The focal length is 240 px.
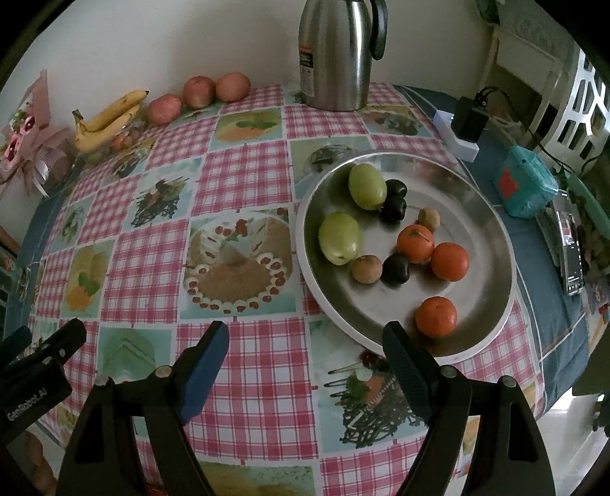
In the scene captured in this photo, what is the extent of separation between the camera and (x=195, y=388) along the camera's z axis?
0.068 metres

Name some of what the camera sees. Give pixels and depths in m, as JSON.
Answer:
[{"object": "checked glossy tablecloth", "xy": [248, 183], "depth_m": 0.268}, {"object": "round steel tray", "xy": [484, 244], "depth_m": 0.206}]

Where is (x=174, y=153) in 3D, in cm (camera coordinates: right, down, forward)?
(-21.3, -17.8, 31.2)

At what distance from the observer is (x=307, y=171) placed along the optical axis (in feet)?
0.889

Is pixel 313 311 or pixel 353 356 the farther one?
pixel 313 311

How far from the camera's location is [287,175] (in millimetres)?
270

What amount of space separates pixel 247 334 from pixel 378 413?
129 mm

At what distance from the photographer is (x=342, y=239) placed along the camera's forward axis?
190 millimetres

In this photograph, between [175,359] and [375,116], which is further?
[375,116]

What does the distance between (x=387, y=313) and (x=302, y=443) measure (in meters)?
0.132

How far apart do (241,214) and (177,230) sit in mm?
80

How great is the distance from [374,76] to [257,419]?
0.641m

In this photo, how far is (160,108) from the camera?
0.336 meters

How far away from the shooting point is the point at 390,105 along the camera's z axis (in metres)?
0.353

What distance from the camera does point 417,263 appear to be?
0.690 feet

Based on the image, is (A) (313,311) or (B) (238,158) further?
(B) (238,158)

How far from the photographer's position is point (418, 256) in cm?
19.0

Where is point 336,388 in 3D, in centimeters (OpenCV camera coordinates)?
(2.5, 10.0, 16.5)
